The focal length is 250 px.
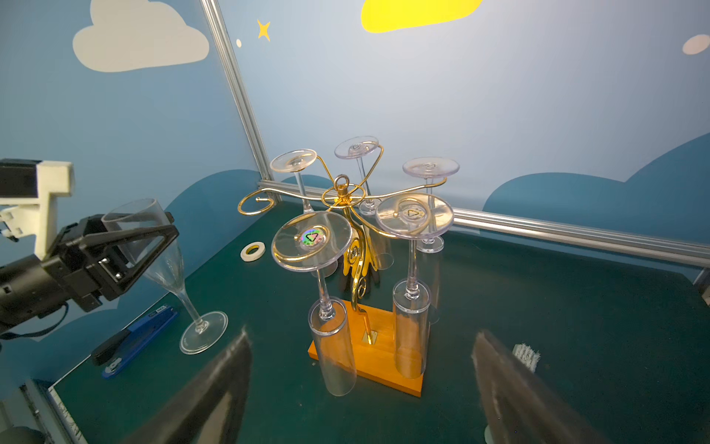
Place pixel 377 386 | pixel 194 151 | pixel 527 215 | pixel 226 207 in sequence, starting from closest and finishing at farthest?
pixel 377 386 → pixel 527 215 → pixel 194 151 → pixel 226 207

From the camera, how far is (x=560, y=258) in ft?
1.91

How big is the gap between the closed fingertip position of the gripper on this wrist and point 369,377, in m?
0.41

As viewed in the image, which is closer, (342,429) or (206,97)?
(342,429)

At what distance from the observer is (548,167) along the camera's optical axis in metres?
0.55

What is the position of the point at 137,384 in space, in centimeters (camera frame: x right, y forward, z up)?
(-43.1, 48.9, -33.6)

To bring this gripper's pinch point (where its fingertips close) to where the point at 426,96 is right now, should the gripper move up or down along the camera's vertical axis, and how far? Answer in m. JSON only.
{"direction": "up", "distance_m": 0.285}

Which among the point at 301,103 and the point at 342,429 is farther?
the point at 301,103

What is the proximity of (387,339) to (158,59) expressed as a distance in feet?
2.81

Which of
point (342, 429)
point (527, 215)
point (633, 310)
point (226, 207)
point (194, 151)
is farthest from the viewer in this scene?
point (226, 207)

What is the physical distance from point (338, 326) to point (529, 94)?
541 mm

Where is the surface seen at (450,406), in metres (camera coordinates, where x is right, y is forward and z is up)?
(0.145, 0.388, -0.299)

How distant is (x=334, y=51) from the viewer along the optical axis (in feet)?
2.10

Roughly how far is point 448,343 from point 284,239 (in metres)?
0.40

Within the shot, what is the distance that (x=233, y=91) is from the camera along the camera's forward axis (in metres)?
0.84

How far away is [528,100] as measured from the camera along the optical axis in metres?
0.51

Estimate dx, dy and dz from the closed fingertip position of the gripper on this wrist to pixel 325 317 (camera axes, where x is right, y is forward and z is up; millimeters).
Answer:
(-33, 176, -67)

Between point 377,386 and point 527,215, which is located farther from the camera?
point 527,215

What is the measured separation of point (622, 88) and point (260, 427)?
2.680 ft

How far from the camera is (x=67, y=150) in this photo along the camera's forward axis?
1.769 feet

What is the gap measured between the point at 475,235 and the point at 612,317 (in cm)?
29.4

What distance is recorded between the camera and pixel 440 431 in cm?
36.6

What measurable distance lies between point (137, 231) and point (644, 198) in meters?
0.85

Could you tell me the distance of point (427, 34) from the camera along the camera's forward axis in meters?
0.53

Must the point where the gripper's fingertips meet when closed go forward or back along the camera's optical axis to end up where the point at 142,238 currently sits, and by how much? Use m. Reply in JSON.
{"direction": "forward", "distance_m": 0.184}

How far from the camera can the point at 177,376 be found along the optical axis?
1.613 feet

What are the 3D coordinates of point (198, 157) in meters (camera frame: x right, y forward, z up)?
(-0.498, 0.781, 0.133)
